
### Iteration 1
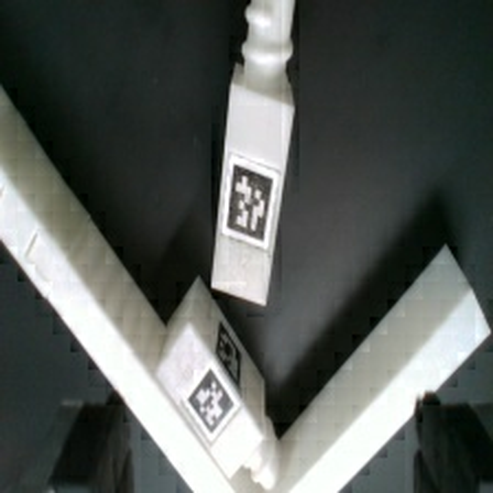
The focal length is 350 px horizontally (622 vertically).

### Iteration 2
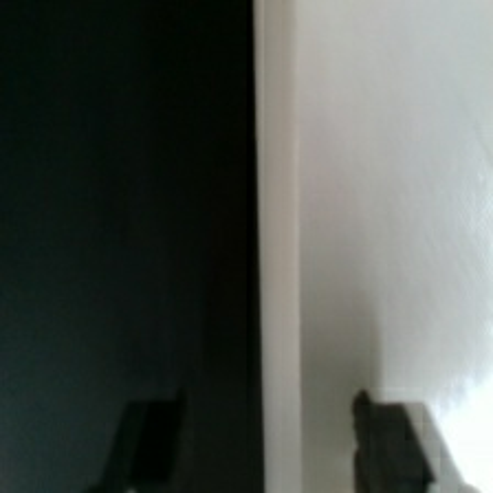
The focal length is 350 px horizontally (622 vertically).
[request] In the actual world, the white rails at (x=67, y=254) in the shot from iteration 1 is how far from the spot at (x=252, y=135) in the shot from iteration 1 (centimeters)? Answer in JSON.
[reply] {"value_cm": 10.5}
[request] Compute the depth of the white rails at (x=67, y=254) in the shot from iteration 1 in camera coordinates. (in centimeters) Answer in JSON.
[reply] {"value_cm": 18.5}
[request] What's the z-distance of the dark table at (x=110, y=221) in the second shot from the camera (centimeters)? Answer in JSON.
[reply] {"value_cm": 8.6}
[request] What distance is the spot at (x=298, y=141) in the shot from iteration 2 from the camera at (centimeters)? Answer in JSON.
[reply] {"value_cm": 7.7}
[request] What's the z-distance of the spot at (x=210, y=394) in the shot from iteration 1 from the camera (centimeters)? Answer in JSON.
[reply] {"value_cm": 20.1}
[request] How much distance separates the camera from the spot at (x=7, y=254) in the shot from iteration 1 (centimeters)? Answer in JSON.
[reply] {"value_cm": 21.8}
